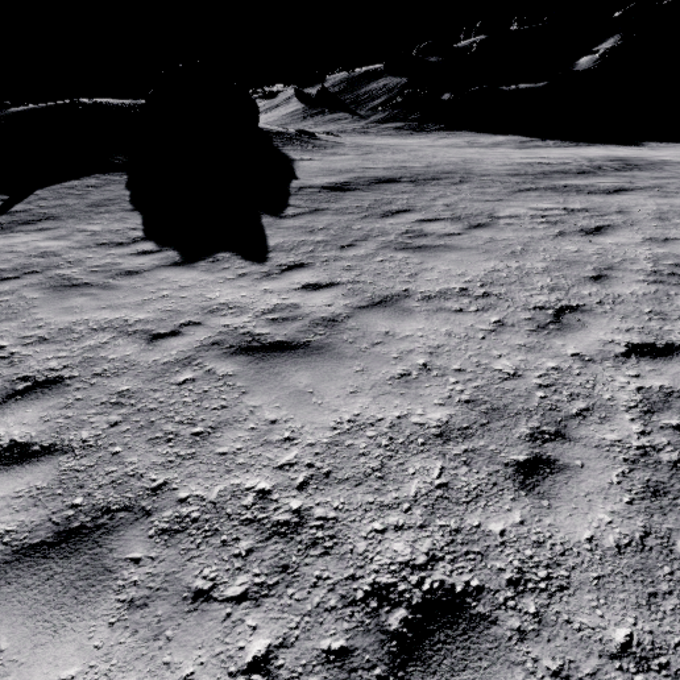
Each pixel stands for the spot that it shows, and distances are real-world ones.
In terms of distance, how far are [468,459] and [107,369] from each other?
12.0 feet

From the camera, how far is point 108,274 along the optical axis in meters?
7.13

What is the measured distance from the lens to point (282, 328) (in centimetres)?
505

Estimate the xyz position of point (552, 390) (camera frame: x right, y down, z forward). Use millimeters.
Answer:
(1878, 452, 3773)

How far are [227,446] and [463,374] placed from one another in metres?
2.26

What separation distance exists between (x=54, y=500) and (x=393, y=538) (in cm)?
235

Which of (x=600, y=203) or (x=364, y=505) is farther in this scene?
(x=600, y=203)

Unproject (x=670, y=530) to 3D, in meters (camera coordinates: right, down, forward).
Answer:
(1.95, 1.13, 2.53)

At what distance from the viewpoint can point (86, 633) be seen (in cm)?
212

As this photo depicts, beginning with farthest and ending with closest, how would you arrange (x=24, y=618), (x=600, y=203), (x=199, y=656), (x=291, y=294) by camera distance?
(x=600, y=203) > (x=291, y=294) > (x=24, y=618) > (x=199, y=656)

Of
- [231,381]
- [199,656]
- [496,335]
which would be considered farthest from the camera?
[496,335]

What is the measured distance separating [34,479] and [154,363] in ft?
5.34

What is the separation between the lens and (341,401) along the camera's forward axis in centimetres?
379

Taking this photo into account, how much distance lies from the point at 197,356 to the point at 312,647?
317 cm

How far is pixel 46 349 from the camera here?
4782mm

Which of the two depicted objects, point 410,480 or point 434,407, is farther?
point 434,407

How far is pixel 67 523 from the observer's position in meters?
2.71

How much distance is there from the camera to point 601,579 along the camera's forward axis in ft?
7.53

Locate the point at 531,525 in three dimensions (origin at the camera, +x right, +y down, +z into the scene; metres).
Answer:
(1.17, 1.14, 2.60)

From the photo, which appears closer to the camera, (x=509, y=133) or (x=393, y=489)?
(x=393, y=489)

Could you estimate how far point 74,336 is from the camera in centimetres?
508

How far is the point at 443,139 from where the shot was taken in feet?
141

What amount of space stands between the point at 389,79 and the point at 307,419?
7749 centimetres
